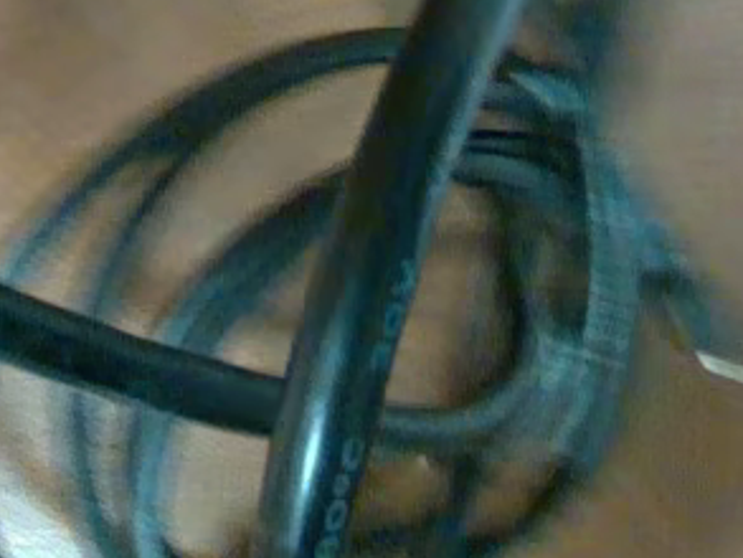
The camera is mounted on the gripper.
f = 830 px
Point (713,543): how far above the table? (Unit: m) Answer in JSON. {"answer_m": 0.000}
